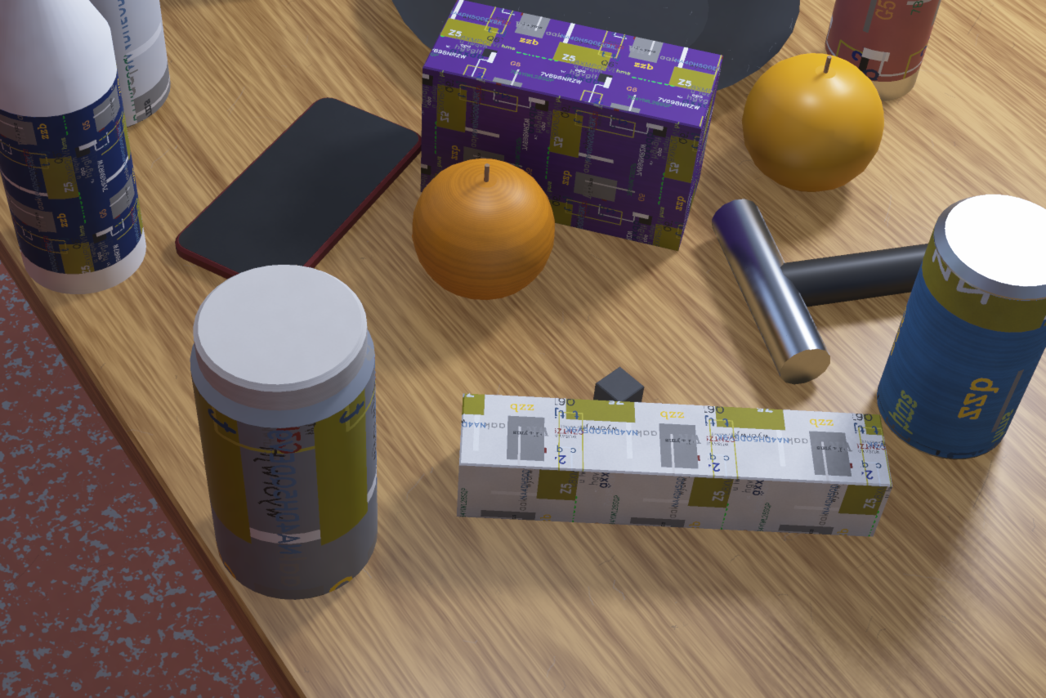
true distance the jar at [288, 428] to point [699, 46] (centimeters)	47.3
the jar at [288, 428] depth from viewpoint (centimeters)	60.3
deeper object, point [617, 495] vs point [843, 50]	point [843, 50]
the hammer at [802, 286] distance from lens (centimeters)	81.7
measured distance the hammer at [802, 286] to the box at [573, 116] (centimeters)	14.8
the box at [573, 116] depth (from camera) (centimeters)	81.0
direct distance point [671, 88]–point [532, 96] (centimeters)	7.2
